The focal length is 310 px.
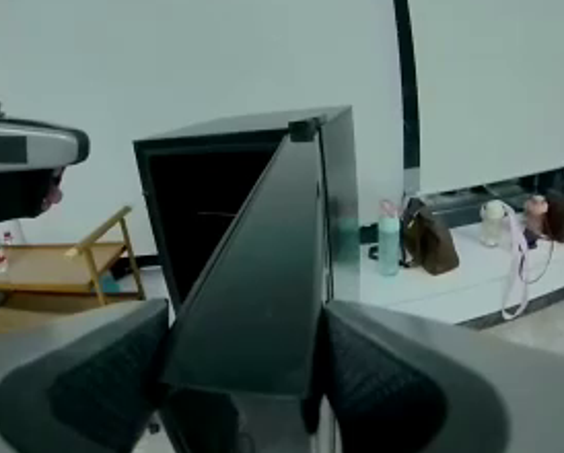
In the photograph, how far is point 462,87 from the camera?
1.055 meters

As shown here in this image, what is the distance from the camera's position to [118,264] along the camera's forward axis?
1.183 metres

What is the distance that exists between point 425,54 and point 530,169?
756 mm

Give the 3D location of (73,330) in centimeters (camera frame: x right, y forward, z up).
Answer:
(-6.0, 8.1, -3.4)

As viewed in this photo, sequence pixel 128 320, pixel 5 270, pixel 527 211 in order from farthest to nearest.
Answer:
pixel 527 211
pixel 5 270
pixel 128 320

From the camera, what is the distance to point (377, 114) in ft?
3.631

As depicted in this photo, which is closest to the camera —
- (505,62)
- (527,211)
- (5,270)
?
(5,270)

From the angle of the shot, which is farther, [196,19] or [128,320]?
[196,19]

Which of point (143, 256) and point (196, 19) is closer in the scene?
point (196, 19)

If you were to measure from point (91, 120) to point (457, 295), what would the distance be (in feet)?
5.187

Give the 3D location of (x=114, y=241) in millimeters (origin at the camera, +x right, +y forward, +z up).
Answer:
(-604, 1049, -77)

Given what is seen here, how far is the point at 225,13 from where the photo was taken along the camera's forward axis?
90.0 cm

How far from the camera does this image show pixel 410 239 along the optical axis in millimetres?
1240

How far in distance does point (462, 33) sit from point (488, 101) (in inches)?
11.68

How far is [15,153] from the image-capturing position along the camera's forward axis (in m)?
0.166

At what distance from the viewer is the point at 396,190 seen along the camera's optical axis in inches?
49.21

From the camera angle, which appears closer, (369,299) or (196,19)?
(196,19)

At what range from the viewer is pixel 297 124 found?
0.401 m

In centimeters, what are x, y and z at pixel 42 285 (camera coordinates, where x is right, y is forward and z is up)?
(-76.1, 85.5, -22.8)

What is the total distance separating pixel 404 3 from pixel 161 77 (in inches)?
37.39

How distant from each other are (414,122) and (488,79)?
14.64 inches

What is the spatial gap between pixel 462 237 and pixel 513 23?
3.074 ft

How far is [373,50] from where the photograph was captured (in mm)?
999
